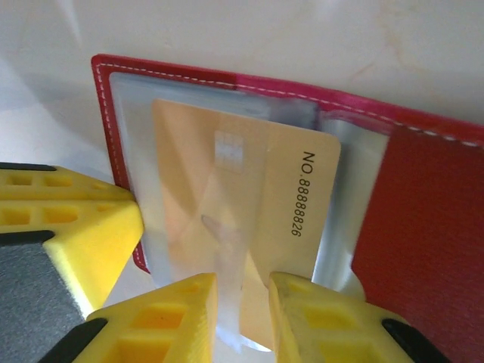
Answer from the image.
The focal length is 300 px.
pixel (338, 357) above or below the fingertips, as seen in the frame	below
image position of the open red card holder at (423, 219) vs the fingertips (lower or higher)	higher
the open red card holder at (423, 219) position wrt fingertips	1.5 in to the right, then 1.4 in up, then 0.6 in back
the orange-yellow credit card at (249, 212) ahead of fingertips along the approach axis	0.3 in
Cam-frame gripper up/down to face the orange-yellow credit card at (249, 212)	up
